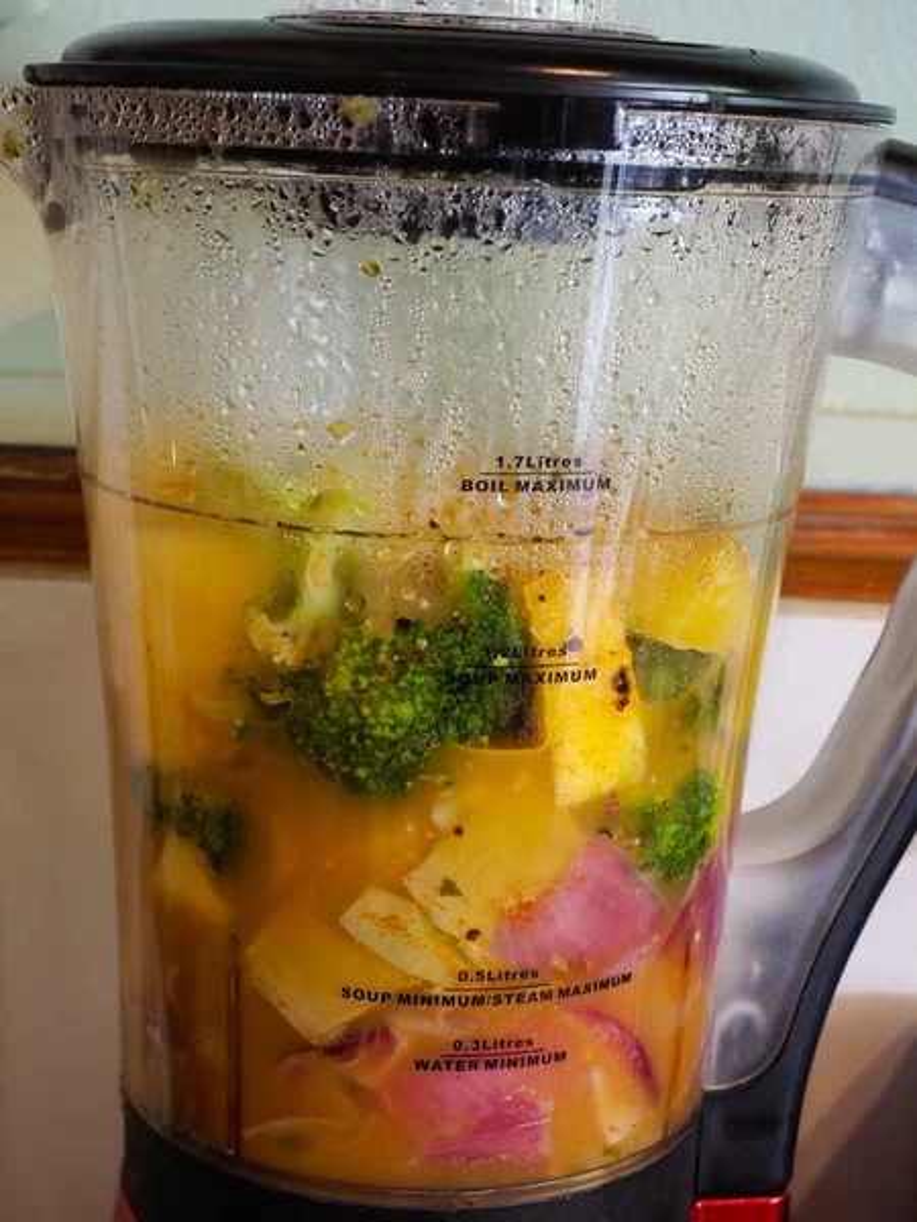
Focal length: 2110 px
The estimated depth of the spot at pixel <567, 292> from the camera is 422 mm.
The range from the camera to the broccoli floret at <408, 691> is 426 mm.
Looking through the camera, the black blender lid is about 393 mm away.
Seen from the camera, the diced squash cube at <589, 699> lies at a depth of 435 mm.
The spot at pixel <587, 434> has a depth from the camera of 427 mm.
